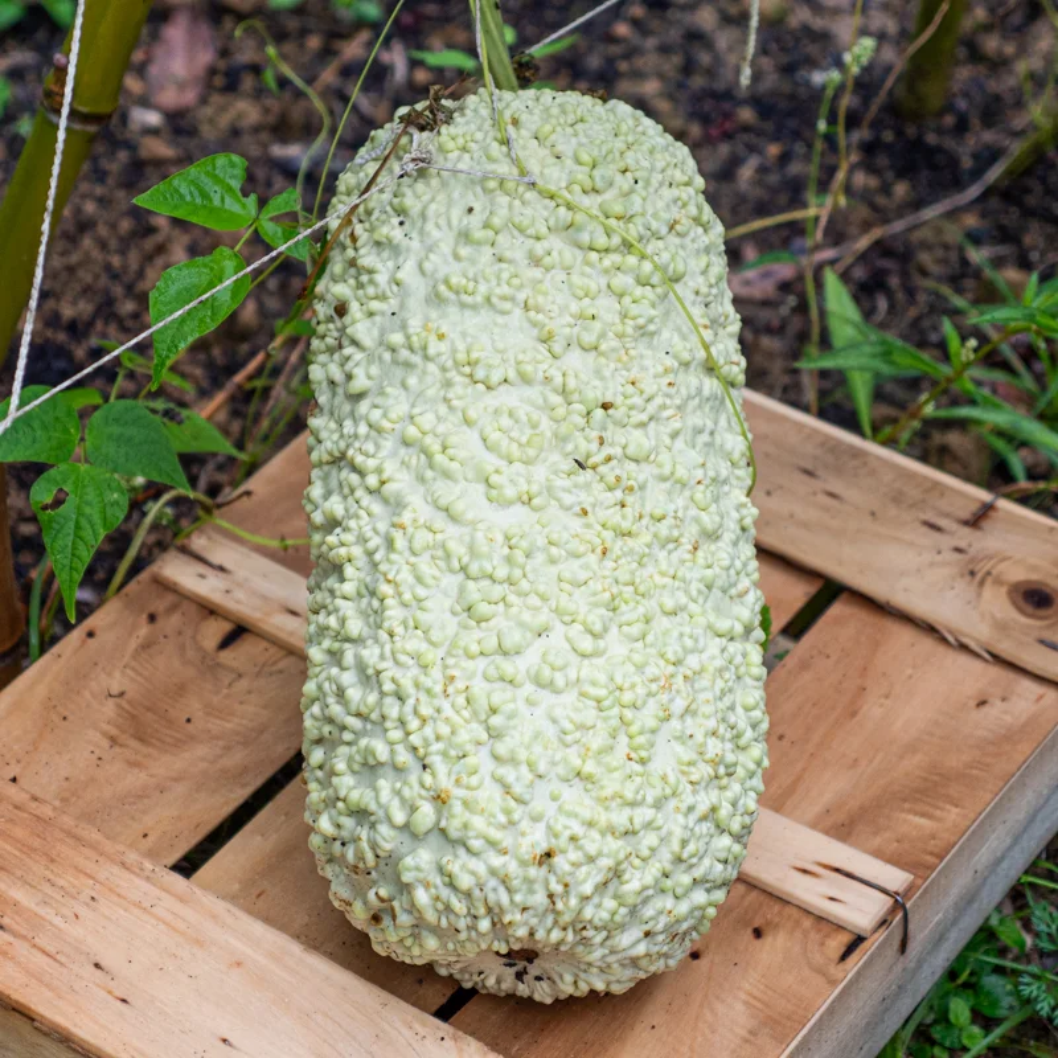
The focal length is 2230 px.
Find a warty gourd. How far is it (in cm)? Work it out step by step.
Location: (533, 554)
Edges: (527, 91), (533, 997)
Size in the image = √((533 − 527)² + (997 − 91)²) = 906 px
Physical size ≈ 33.5 cm
Depth = focal length × physical size ÷ size in the image = 2230 × 33.5 ÷ 906 = 82.5 cm
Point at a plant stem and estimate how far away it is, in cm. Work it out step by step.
Location: (812, 241)
Edges: (810, 410), (828, 82)
Size in the image = √((828 − 810)² + (410 − 82)²) = 328 px
Physical size ≈ 17.8 cm
Depth = focal length × physical size ÷ size in the image = 2230 × 17.8 ÷ 328 = 121.0 cm
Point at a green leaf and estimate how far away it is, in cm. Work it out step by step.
Location: (849, 335)
Edges: (831, 269), (872, 437)
Size in the image = √((872 − 831)² + (437 − 269)²) = 173 px
Physical size ≈ 9.0 cm
Depth = focal length × physical size ÷ size in the image = 2230 × 9.0 ÷ 173 = 116.0 cm
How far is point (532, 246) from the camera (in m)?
0.834
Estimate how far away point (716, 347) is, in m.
0.865
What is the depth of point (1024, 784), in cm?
93.0
